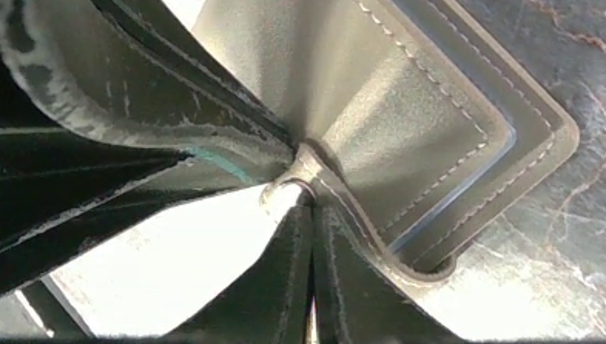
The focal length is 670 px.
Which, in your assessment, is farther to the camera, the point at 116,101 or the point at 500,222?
the point at 500,222

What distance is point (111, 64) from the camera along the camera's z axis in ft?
0.26

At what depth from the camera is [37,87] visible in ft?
0.18

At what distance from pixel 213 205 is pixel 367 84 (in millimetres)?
84

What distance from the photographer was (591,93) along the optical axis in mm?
120

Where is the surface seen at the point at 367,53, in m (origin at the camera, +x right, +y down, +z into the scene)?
(0.013, -0.024, 0.134)

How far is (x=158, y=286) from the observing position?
0.24m

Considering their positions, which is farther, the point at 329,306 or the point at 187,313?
the point at 187,313

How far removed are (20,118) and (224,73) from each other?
0.06 m

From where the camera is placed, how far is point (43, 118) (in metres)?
0.07

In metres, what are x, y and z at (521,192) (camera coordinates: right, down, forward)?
(0.044, 0.004, 0.134)

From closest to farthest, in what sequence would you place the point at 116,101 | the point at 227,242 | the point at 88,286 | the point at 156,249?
the point at 116,101, the point at 227,242, the point at 156,249, the point at 88,286

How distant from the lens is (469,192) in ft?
0.44

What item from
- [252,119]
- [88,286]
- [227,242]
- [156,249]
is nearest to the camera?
[252,119]

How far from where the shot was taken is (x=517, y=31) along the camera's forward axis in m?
0.12

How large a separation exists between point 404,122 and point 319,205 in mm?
28

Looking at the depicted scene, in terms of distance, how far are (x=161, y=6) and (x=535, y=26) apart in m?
0.07

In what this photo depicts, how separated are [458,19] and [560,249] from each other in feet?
0.17

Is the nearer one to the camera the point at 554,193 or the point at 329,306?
the point at 329,306

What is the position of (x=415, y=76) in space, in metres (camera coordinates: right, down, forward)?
(0.022, -0.019, 0.130)

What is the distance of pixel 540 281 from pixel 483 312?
0.02 metres

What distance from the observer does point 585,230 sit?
0.13 meters

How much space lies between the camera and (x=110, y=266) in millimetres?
259
